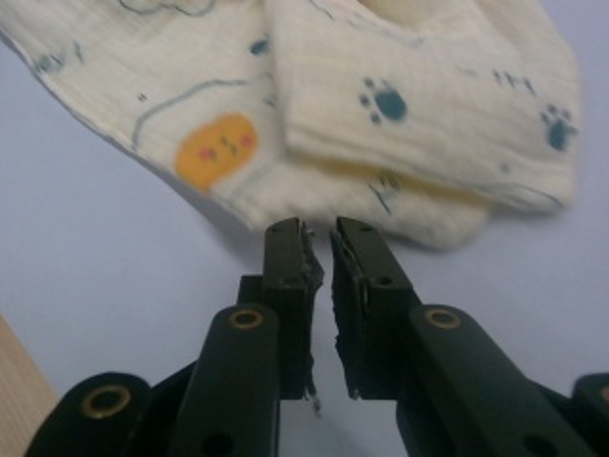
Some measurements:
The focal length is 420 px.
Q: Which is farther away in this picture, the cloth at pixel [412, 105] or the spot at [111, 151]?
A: When the cloth at pixel [412, 105] and the spot at [111, 151] are compared by camera distance, the farther is the spot at [111, 151].
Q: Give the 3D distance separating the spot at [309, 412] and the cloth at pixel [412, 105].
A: A string stretched from the spot at [309, 412] to the cloth at pixel [412, 105] would measure 109mm.
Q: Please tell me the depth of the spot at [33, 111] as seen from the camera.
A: Looking through the camera, the spot at [33, 111] is about 189mm away.
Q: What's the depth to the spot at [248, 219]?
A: From where the picture was taken, the spot at [248, 219] is about 152mm away.
